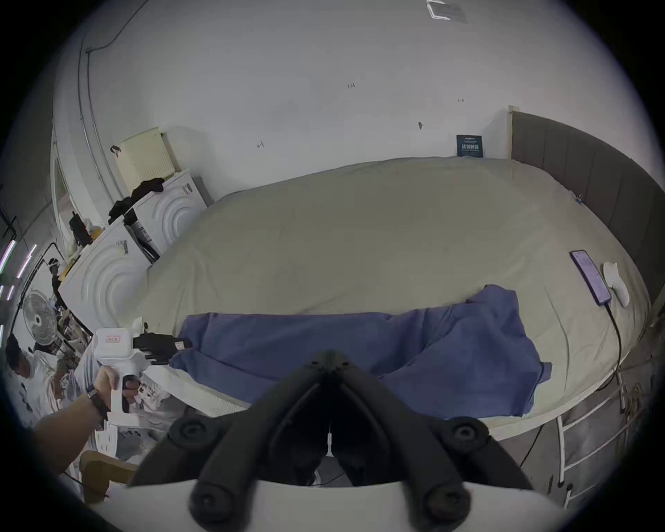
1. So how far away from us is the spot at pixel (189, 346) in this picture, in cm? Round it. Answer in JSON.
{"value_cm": 31}
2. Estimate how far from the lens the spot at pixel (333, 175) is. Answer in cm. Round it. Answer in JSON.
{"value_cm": 91}
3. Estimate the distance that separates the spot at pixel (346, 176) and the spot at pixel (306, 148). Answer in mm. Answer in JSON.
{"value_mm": 417}
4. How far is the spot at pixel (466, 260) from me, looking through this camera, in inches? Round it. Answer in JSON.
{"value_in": 13}
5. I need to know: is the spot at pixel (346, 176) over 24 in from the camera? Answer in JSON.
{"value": true}
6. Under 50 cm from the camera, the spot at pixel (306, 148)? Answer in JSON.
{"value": false}
